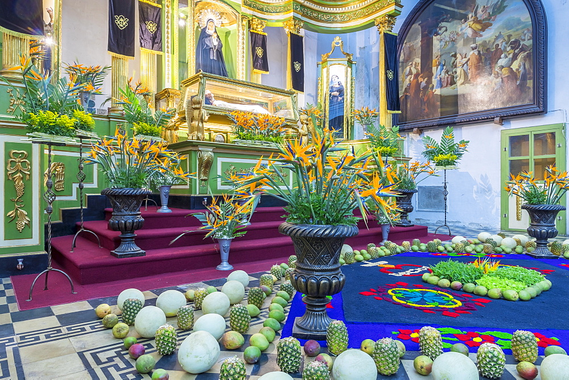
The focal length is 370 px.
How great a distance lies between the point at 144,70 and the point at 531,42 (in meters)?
8.74

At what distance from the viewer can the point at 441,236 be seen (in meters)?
6.94

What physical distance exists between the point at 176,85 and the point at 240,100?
197 cm

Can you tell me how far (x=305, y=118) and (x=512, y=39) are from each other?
5167mm

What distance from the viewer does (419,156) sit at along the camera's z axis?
10594mm

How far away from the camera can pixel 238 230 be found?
4.79m

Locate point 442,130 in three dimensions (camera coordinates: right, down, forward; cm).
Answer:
(431, -162, 1002)

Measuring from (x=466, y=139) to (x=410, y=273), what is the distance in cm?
703

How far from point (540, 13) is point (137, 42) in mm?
9258

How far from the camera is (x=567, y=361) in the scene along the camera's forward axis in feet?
5.12

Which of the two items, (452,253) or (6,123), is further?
(452,253)

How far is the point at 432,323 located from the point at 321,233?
3.33 feet

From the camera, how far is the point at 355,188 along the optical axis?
2.06 meters

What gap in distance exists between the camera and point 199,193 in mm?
5422

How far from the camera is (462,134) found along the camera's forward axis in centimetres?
962

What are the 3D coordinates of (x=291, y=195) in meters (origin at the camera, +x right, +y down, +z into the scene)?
(0.04, 0.03, 2.24)

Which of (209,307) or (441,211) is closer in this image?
(209,307)

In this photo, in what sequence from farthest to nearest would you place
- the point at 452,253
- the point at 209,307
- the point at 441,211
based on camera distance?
the point at 441,211 > the point at 452,253 > the point at 209,307

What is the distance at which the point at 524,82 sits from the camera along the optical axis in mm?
8359

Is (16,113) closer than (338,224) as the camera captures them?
No

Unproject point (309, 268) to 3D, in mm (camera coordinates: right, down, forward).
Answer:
(148, 457, 2148)

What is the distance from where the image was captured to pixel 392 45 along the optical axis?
412 inches

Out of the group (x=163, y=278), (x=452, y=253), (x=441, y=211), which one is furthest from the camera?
(x=441, y=211)
